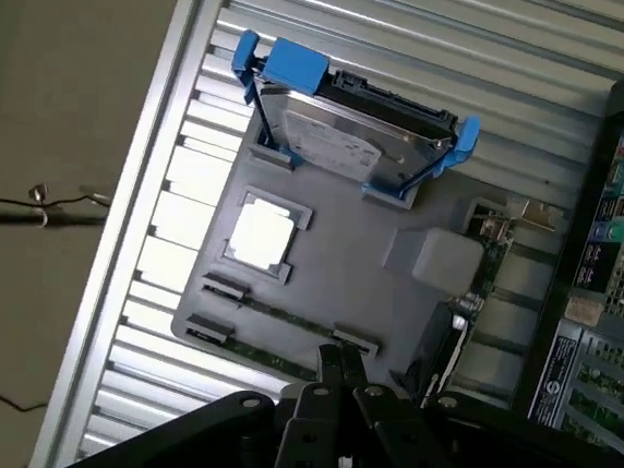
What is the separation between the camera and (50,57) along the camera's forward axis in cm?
120.0

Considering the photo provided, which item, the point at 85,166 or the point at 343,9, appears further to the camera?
the point at 85,166

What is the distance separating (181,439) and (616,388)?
30.0cm

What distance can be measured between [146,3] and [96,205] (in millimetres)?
802

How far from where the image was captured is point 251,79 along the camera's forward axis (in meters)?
0.211

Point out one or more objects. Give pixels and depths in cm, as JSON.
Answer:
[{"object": "ram", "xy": [284, 323], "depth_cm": 34.6}, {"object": "hard drive", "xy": [349, 136], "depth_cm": 22.9}, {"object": "grey parts tray", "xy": [360, 234], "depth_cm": 34.6}]

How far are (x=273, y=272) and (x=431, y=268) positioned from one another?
15.7cm

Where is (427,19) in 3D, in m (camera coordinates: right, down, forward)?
(0.095, -0.178, 0.357)

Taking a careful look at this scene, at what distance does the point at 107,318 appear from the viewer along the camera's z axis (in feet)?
1.170

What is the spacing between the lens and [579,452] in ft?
0.274

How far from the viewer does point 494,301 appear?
35.2 cm

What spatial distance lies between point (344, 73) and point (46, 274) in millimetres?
1276

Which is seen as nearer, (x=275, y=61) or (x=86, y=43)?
(x=275, y=61)

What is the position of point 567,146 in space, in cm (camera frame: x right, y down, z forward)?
(20.9, -7.1, 35.2)

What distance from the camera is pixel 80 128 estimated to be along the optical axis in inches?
46.80

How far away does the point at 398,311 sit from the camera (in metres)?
0.344

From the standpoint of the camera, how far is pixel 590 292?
1.019 ft

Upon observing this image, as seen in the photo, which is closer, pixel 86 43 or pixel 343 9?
pixel 343 9
